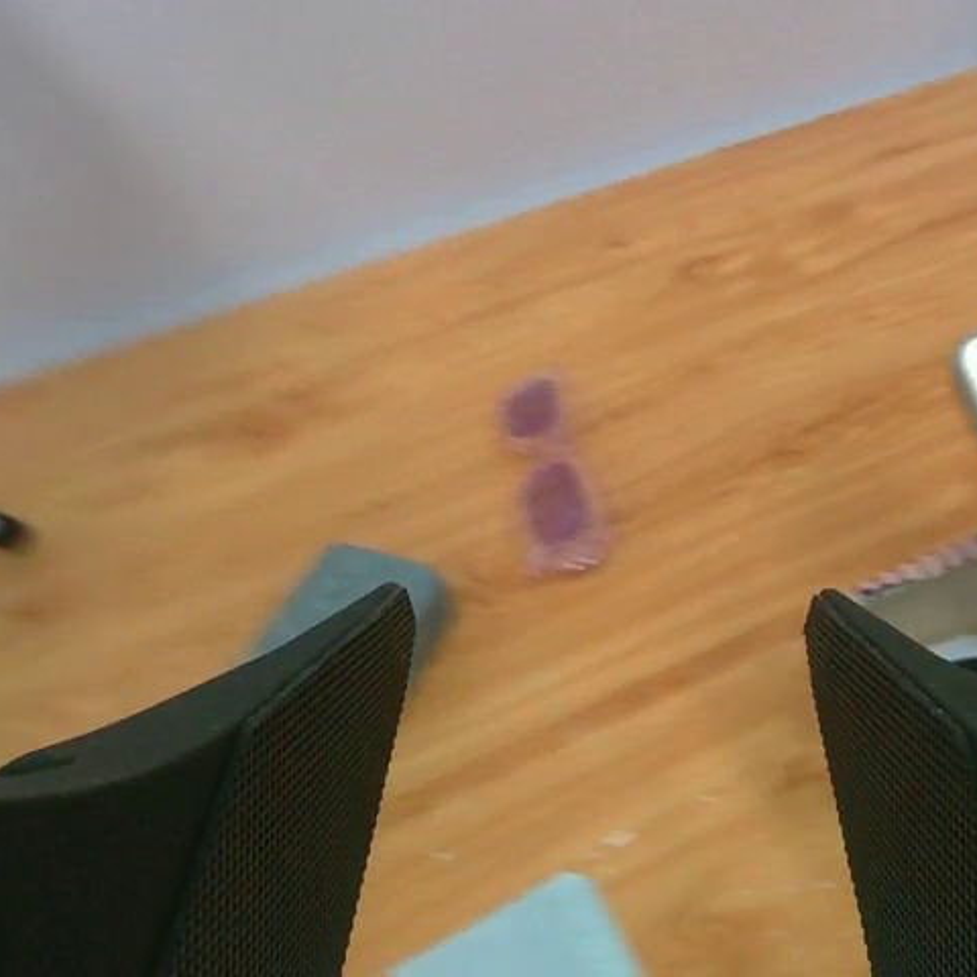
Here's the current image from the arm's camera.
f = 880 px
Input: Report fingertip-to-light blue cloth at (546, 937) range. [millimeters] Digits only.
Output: 224
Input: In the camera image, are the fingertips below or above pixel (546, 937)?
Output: above
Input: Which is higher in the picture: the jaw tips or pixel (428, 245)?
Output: pixel (428, 245)
